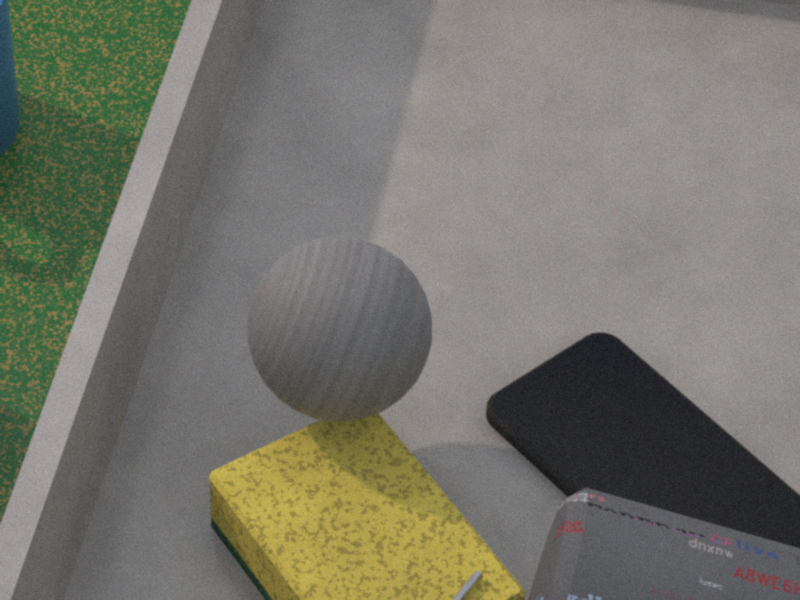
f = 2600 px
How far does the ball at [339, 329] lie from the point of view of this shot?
38.7 in.
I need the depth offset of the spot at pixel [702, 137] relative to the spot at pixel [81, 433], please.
7.9 in.
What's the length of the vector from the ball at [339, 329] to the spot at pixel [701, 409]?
7.3 in.
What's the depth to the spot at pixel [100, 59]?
48.3 in.
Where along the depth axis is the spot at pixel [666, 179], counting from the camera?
46.4 in.
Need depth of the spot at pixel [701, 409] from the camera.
42.8 in.
